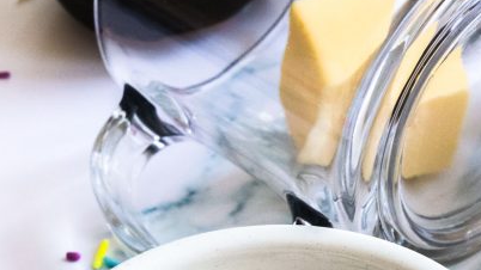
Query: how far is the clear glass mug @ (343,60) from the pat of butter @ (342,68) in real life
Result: 0.002 metres
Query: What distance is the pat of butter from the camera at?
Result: 0.378 metres
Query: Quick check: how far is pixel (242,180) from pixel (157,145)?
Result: 0.020 metres
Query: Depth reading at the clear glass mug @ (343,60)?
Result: 0.379 metres
